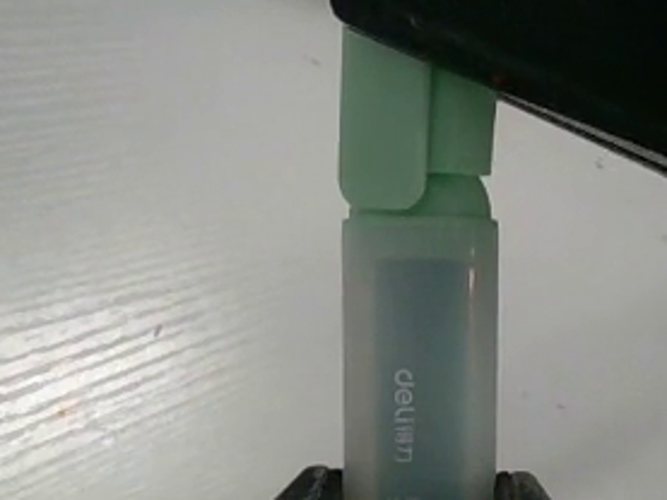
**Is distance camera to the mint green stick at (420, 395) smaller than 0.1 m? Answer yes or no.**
No.

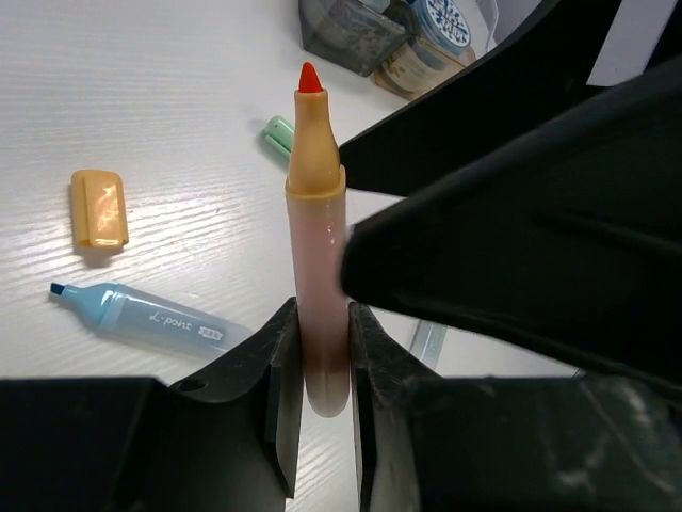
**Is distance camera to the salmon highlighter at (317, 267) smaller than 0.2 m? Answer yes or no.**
Yes.

